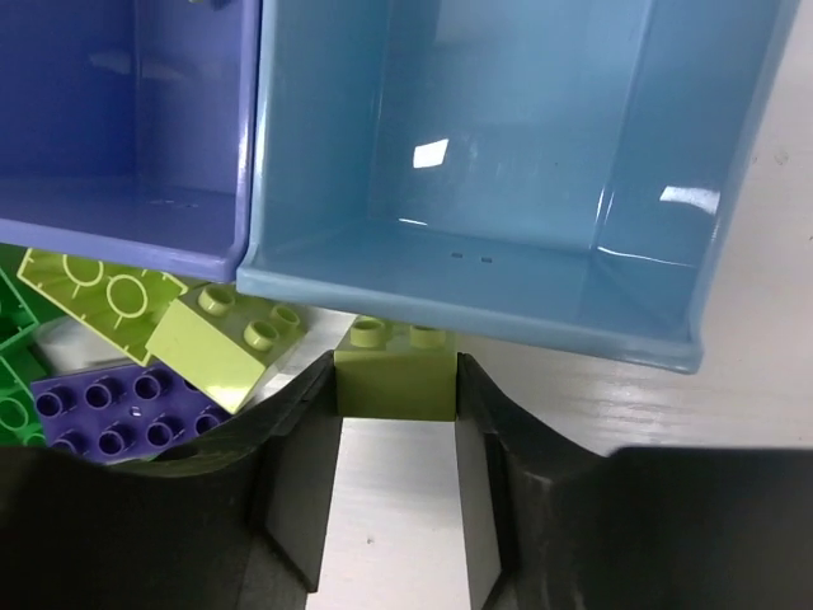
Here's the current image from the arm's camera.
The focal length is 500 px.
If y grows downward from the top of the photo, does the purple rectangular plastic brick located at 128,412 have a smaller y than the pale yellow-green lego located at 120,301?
no
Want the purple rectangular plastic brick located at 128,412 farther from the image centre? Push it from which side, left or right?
right
